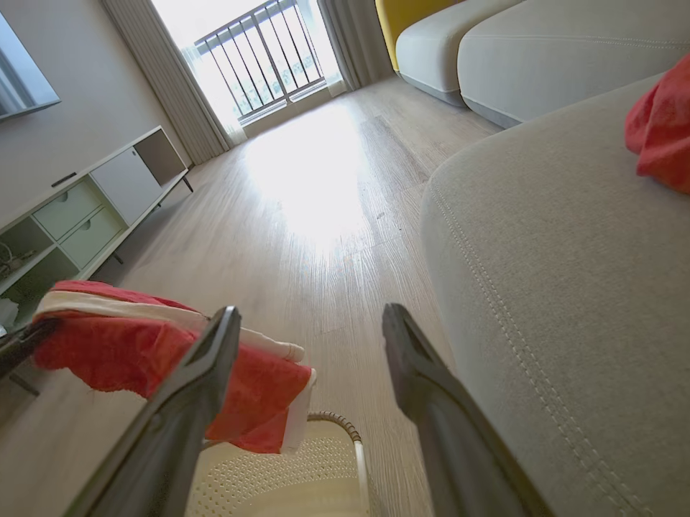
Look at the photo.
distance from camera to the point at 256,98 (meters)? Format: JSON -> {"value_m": 3.24}
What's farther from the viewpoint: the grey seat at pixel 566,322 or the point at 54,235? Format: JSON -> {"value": "point at 54,235"}
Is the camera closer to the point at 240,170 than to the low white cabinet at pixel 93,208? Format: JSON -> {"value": false}
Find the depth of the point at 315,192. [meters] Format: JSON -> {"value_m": 1.57}
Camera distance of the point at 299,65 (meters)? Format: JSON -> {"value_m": 3.15}
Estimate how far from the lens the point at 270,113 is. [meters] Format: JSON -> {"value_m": 3.23}
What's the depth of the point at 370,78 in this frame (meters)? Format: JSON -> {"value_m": 3.11}
